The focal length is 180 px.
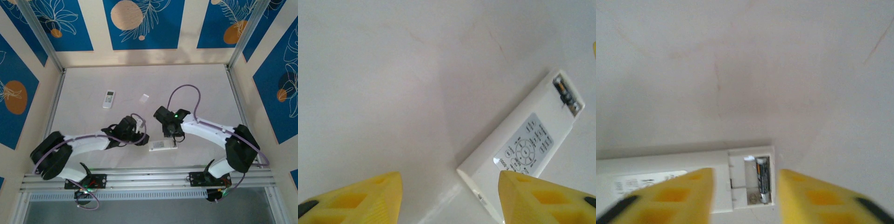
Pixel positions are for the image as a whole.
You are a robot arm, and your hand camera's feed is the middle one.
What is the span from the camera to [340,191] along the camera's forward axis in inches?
2.76

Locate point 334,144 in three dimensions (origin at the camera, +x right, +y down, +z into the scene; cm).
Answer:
(-7.0, 2.0, 11.3)

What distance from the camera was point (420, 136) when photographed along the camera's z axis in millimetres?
134

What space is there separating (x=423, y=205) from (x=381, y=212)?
2.60 inches

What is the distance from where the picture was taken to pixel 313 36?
0.118 metres

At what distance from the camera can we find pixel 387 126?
126mm

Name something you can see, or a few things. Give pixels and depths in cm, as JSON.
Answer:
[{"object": "remote", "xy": [521, 154], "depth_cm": 14.5}]

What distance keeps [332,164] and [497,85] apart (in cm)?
14.2

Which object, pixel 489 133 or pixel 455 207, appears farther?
pixel 489 133

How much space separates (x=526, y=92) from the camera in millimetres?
181

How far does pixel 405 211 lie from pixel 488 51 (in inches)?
5.86

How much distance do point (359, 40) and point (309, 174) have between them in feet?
0.301

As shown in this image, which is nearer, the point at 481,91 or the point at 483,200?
the point at 483,200

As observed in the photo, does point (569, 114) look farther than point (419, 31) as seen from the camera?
Yes

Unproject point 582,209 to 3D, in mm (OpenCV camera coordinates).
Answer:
(42, 30, 57)

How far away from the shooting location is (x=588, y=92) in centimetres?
22.0

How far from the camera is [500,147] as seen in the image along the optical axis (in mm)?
139

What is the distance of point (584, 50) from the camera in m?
0.232
